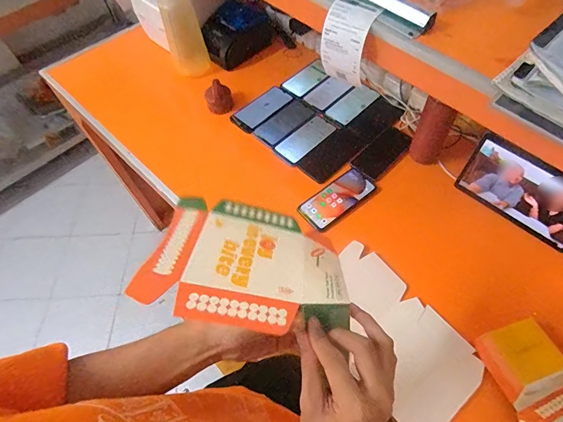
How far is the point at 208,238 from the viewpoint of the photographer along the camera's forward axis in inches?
14.74

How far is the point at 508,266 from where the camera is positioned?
2.304ft

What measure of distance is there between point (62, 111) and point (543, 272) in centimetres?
196.9

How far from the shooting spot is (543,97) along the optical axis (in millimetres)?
428

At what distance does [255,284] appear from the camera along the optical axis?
13.28 inches

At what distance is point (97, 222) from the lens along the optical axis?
1.735 m

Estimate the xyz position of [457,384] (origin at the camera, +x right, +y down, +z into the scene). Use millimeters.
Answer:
(288, 284, 575)

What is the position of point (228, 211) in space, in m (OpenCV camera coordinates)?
(-0.060, 0.000, 0.423)

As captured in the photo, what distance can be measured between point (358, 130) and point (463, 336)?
50.4 centimetres

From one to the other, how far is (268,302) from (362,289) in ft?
1.279

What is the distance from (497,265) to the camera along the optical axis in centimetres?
70.8

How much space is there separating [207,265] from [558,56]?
47.0 centimetres

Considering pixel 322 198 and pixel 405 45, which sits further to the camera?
pixel 322 198

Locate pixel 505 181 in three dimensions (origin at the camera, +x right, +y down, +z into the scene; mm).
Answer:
(428, -57, 666)

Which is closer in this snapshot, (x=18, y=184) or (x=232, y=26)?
(x=232, y=26)

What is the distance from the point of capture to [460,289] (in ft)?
2.131

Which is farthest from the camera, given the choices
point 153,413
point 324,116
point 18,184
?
point 18,184

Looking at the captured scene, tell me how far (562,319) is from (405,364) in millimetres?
297

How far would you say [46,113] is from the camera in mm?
1761

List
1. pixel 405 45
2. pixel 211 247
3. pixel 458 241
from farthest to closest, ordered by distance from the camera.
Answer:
pixel 458 241 > pixel 405 45 > pixel 211 247

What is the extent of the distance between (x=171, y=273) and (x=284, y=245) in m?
0.118

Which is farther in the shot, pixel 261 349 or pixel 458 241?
pixel 458 241

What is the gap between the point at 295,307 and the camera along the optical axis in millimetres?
324
